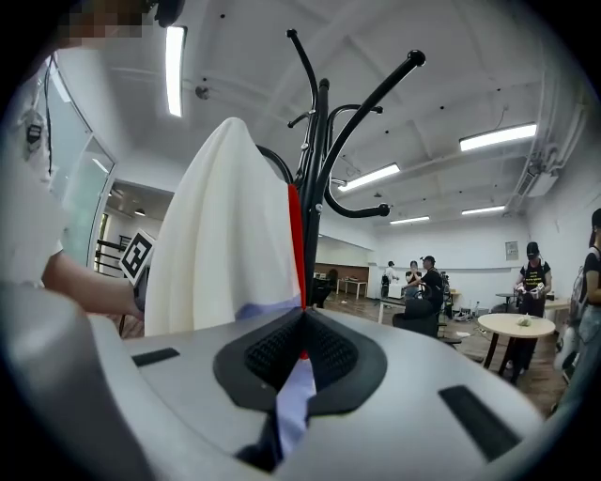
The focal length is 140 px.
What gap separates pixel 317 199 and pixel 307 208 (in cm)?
1.9

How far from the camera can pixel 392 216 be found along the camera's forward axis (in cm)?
479.0

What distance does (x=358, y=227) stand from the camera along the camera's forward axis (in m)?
5.066

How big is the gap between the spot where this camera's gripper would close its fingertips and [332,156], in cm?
19.0

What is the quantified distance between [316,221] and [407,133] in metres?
3.143

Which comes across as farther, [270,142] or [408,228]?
[408,228]

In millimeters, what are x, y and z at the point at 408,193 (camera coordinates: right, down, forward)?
(2876, -1274, 3361)

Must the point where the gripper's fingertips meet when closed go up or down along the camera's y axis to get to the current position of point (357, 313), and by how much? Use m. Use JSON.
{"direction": "down", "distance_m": 2.081}

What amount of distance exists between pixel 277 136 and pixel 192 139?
1.834m

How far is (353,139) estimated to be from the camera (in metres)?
2.398

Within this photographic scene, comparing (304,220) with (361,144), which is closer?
(304,220)

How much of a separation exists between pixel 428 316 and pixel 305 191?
1590mm

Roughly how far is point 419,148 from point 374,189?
162.2 cm

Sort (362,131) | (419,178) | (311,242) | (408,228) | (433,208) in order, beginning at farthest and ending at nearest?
(408,228), (433,208), (419,178), (362,131), (311,242)

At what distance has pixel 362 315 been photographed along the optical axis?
11.543 ft

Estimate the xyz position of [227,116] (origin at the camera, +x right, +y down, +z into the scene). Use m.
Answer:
(-1.505, -2.355, 2.043)

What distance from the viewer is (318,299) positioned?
245.9cm

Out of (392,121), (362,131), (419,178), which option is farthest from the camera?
(419,178)

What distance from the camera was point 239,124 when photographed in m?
0.101

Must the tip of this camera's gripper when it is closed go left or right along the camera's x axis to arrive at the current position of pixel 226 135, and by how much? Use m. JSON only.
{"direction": "left", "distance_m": 0.062}

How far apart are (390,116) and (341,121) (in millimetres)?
862

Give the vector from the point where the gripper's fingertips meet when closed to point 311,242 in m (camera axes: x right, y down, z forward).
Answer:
(0.014, -0.048, 0.075)

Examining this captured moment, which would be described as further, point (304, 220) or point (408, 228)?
point (408, 228)

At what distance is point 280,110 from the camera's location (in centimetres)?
205.8

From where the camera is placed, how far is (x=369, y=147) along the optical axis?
246.2 centimetres

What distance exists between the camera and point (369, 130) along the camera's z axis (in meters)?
2.108

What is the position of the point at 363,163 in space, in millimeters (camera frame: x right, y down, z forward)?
(1334, -1717, 2916)
